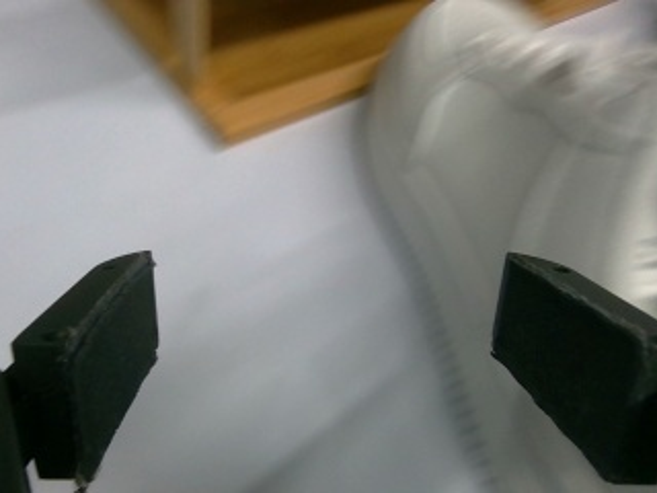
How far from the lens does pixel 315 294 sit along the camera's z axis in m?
0.191

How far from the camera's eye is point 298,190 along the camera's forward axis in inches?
8.76

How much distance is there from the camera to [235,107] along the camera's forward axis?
0.237 metres

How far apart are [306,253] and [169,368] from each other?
0.252ft

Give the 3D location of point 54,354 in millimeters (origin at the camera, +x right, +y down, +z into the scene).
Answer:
(-39, 15, 60)

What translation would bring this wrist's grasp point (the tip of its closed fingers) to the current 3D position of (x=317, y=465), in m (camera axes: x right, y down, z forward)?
(-0.003, 0.068, 0.039)

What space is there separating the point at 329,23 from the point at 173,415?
0.275 m

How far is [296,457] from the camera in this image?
15.3cm

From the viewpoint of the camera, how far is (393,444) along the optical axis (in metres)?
0.163

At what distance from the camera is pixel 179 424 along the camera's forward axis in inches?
5.91

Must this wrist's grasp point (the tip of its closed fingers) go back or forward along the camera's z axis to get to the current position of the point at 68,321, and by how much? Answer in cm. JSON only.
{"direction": "back", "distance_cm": 4.8}

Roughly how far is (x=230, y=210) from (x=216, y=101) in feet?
0.230

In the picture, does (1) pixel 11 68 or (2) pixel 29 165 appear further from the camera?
(1) pixel 11 68

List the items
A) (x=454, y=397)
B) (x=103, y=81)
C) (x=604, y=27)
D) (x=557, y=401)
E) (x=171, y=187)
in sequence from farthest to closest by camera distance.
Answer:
(x=604, y=27) > (x=103, y=81) > (x=171, y=187) > (x=454, y=397) > (x=557, y=401)

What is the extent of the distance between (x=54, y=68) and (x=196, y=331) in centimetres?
18.1

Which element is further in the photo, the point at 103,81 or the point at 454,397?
the point at 103,81

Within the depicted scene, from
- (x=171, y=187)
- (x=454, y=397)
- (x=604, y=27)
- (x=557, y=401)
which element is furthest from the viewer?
(x=604, y=27)

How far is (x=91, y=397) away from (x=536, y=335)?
0.264 feet

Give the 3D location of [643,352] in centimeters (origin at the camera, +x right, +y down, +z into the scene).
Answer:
(4.6, 1.5, 6.9)

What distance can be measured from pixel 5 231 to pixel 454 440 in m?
0.199

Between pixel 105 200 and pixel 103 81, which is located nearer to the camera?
pixel 105 200

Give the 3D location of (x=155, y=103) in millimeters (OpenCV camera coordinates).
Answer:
(-95, -78, 236)

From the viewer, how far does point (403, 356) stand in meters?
0.183

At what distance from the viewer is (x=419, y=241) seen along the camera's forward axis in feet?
0.718

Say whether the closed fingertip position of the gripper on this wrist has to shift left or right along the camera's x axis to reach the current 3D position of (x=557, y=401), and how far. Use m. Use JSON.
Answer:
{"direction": "right", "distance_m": 0.042}

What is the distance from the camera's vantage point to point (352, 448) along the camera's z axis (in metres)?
0.159

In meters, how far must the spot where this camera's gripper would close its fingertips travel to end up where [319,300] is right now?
0.077
